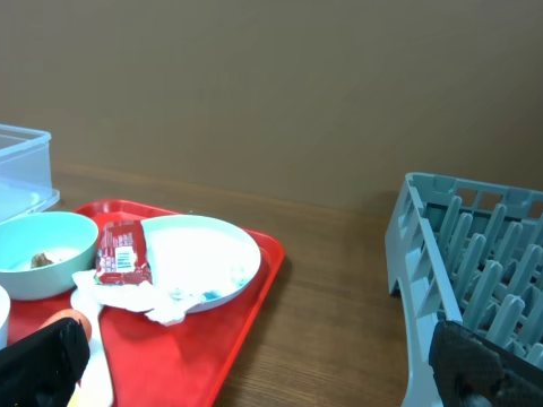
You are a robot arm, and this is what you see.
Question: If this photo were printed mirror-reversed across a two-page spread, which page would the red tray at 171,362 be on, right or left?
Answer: Right

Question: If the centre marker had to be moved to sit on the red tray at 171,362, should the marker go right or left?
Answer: Left

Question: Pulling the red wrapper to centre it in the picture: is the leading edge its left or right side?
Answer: Right

